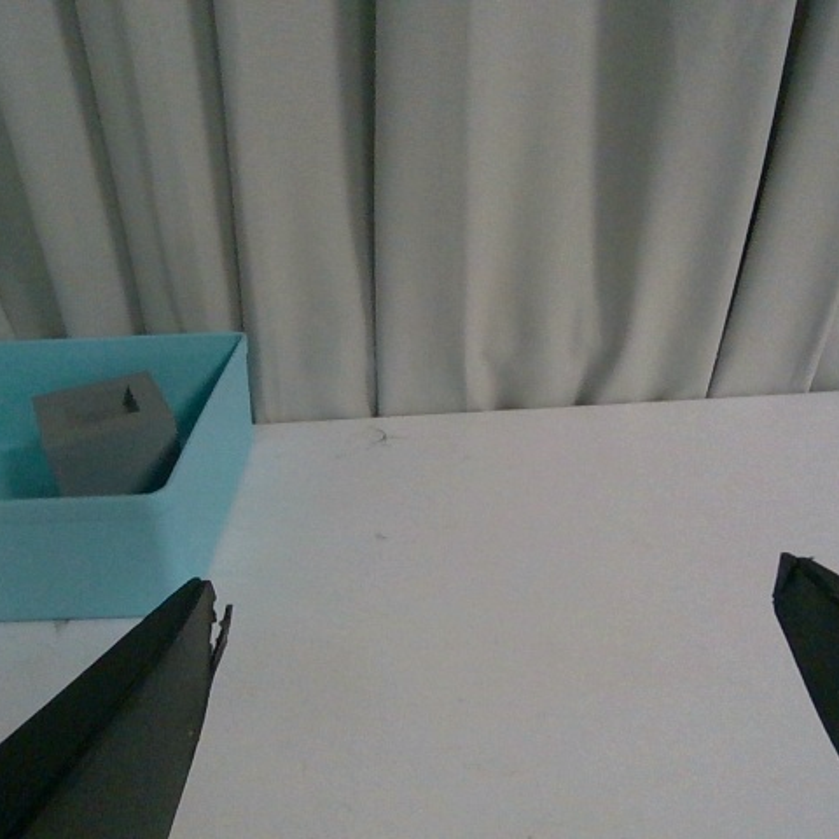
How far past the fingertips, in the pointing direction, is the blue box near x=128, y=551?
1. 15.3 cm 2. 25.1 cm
2
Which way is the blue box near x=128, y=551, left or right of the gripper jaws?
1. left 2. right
1
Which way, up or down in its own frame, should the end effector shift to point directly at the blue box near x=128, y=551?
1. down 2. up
1
